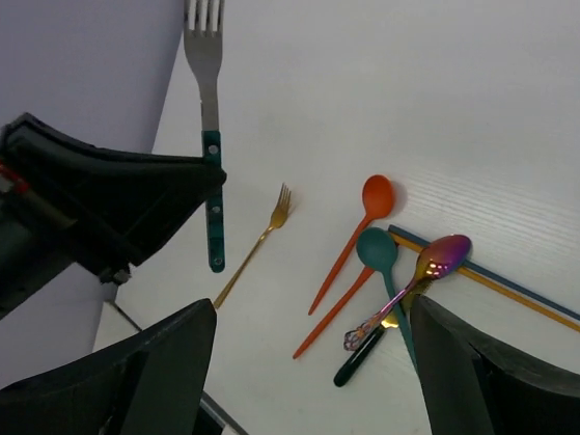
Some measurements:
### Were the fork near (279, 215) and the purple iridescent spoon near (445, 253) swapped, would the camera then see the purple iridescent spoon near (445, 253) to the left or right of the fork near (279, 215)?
left

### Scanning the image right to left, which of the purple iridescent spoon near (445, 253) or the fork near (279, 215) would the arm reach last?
the fork

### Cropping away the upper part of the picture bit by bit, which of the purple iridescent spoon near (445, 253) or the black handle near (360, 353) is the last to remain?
the black handle

